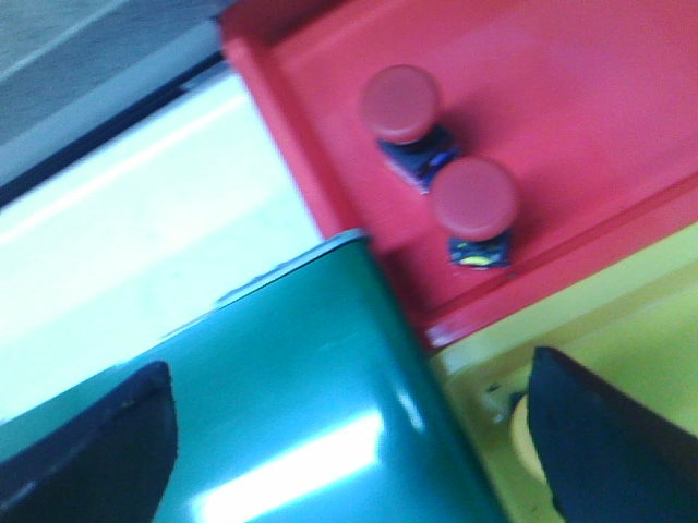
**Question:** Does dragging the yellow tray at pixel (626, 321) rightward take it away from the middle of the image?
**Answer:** Yes

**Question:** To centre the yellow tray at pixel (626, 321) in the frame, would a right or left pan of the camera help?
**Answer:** Right

